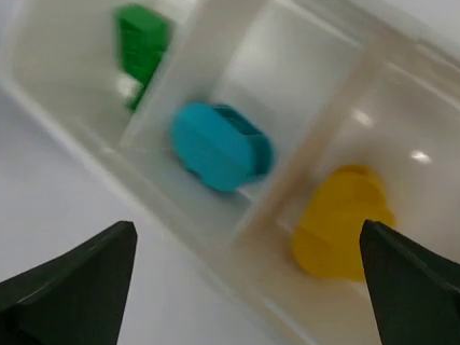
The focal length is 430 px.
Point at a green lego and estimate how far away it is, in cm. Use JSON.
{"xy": [143, 30], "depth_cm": 27.6}
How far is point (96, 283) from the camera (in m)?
0.111
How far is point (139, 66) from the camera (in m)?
0.301
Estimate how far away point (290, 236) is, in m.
0.273
